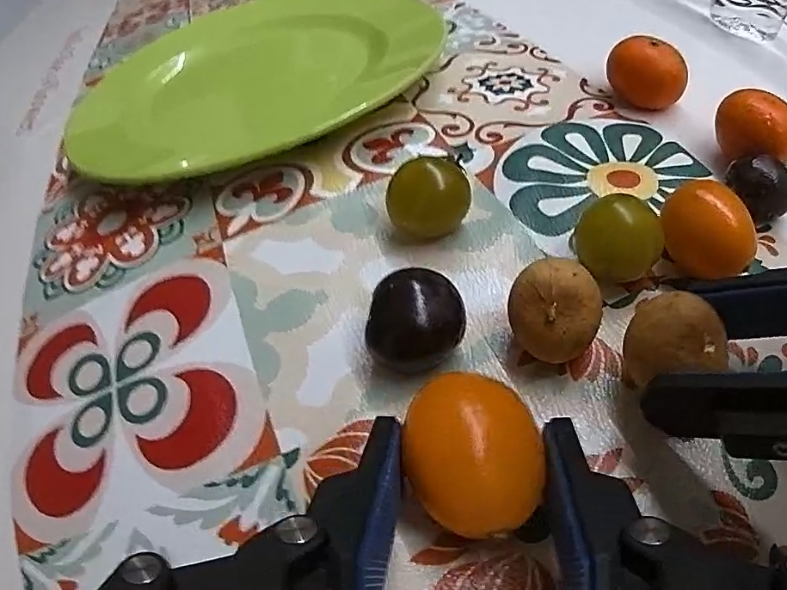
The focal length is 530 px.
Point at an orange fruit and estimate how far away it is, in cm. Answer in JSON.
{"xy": [473, 464], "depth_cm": 10.1}
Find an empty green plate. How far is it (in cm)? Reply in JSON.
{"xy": [261, 82], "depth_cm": 25.1}
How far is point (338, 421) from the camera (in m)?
0.135
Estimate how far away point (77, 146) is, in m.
0.199
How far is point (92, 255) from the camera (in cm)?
17.8
